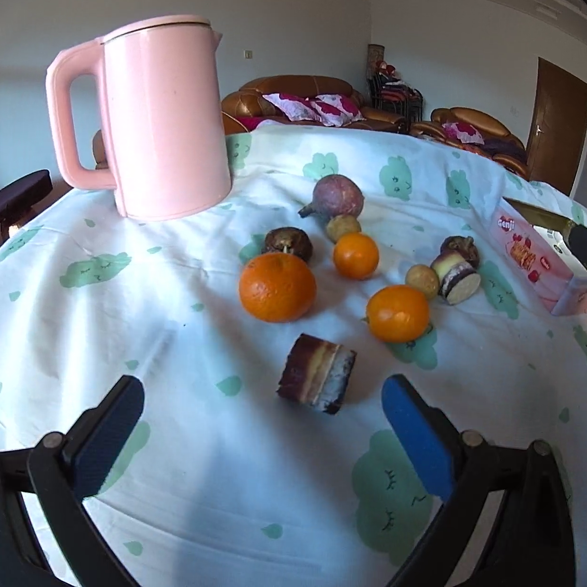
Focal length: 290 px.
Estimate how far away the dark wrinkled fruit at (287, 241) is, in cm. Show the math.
Real size: about 3.7 cm
Endpoints: (265, 237), (312, 247)
Apparent size = sqrt((312 - 265)^2 + (247 - 237)^2) = 48 px
Distance from the camera = focal length * real size / apparent size = 290 * 3.7 / 48 = 22.4 cm
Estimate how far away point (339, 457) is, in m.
0.117
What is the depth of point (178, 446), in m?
0.122
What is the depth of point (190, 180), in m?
0.273
